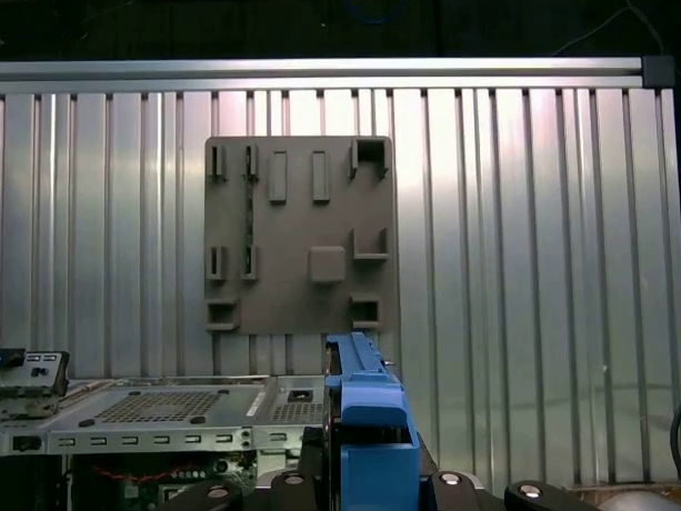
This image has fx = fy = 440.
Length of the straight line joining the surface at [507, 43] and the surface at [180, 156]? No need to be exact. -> Roughly 125 centimetres in a straight line.
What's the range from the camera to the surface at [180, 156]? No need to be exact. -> That's 49 centimetres.
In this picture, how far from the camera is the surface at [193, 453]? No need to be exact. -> About 31 centimetres.
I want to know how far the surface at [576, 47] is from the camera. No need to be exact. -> 138 centimetres or so.
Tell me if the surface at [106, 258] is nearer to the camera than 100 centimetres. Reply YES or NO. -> YES
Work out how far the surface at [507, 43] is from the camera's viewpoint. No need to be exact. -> Around 137 centimetres.
